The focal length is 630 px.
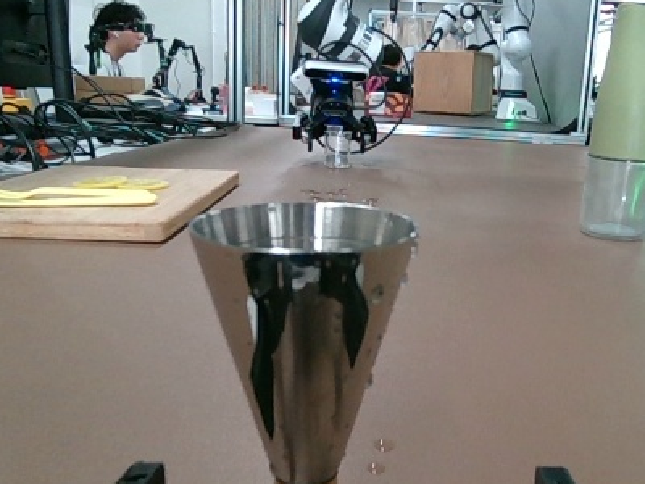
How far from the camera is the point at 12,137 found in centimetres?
116.6

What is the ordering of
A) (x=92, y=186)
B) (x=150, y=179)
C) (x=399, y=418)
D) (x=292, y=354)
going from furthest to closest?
(x=150, y=179) > (x=92, y=186) > (x=399, y=418) > (x=292, y=354)

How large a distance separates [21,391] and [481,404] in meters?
0.212

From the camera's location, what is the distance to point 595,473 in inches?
9.25

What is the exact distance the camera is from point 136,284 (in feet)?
1.483

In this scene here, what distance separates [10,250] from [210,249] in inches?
18.45

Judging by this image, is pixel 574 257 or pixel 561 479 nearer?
pixel 561 479

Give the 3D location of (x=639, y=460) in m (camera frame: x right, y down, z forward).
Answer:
(0.130, 0.090, 0.243)

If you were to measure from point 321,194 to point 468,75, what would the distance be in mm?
2700

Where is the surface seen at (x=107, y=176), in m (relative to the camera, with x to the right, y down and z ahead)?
(-0.254, -0.078, 0.776)

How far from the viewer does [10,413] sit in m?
0.281

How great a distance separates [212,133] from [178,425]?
1444 millimetres

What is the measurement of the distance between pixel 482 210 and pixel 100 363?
53.7 cm

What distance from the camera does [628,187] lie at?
1.977 ft

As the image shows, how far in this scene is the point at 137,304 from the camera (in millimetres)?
416

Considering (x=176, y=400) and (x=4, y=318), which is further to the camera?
(x=4, y=318)

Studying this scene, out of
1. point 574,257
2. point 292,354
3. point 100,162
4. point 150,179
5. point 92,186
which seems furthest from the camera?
point 100,162

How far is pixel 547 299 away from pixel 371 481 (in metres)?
0.252

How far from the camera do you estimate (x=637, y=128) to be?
58.6 cm

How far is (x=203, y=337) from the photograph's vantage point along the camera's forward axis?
364 mm

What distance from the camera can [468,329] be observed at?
14.89 inches

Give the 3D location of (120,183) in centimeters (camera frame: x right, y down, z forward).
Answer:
(-22.2, -6.5, 72.0)

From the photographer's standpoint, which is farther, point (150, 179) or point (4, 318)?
point (150, 179)
